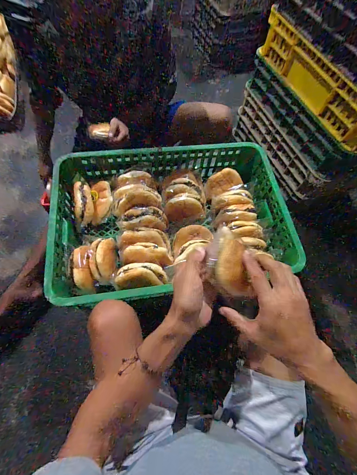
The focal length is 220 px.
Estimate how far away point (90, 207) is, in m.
0.617
